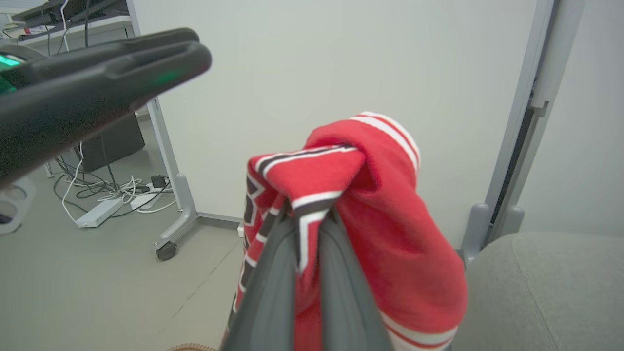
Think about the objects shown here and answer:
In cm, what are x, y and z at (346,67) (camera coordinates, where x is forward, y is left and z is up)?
(56.6, -8.7, 25.5)

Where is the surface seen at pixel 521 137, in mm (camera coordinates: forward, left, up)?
(528, -485, 84)

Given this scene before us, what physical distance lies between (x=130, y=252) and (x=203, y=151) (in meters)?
0.480

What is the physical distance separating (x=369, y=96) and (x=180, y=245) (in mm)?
841

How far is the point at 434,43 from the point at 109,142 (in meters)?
2.162

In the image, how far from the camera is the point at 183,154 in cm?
83.8

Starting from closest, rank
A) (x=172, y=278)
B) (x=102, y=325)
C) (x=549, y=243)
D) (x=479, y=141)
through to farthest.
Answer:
(x=549, y=243)
(x=479, y=141)
(x=102, y=325)
(x=172, y=278)

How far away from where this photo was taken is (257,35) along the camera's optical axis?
0.592m

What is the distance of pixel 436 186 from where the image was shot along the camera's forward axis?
0.630 metres

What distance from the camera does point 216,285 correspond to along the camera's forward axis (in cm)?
71.8

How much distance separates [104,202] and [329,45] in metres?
1.308

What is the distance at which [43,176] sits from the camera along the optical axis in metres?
1.543

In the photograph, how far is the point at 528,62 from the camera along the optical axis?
0.461 meters

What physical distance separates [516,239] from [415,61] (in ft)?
1.306

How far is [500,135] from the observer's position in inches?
21.06

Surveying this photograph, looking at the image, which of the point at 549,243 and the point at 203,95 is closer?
the point at 549,243

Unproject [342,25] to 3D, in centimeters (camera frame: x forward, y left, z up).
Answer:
(52.9, -7.5, 33.6)

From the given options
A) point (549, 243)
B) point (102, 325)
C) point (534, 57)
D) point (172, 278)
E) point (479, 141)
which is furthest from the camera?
point (172, 278)

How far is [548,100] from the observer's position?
479 mm

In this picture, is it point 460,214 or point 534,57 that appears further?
point 460,214

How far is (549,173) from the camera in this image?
0.537m

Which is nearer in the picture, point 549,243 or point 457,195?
point 549,243

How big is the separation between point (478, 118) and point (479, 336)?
44.0cm
